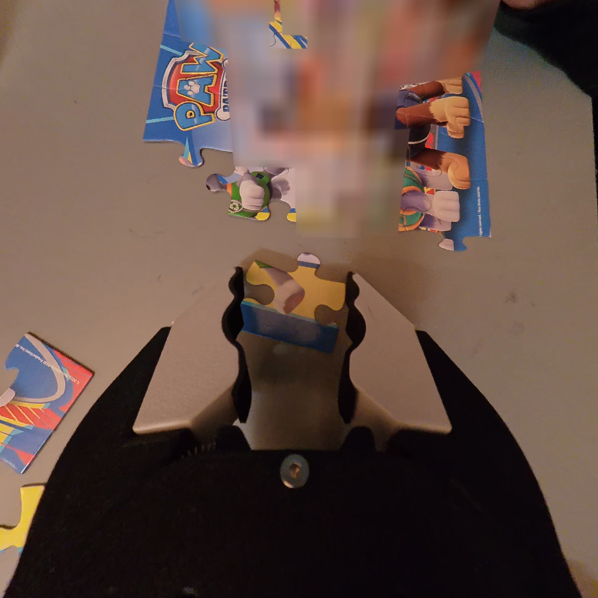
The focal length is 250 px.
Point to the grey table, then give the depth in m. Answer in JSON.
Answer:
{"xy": [80, 226], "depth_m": 0.152}

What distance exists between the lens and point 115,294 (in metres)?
0.147

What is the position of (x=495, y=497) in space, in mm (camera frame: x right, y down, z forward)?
(39, 39, 50)

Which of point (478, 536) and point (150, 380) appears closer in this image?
point (478, 536)

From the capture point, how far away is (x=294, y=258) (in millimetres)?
159

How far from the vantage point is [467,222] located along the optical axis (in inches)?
6.71

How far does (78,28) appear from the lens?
0.174 meters

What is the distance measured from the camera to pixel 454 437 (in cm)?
6.0

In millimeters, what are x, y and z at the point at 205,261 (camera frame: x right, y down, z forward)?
(-57, -23, 154)

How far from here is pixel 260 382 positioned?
14.5 cm

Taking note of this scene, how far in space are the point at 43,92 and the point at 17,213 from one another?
0.085 meters

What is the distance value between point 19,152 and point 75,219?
58 mm

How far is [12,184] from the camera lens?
154mm

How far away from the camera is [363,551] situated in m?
0.041

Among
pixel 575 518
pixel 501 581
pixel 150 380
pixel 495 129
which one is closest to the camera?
pixel 501 581

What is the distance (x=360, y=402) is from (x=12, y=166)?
0.238 m

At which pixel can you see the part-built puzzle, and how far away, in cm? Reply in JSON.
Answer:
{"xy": [181, 96], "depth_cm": 17.1}

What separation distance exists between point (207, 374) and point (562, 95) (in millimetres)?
314

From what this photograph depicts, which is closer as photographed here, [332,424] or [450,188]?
[332,424]
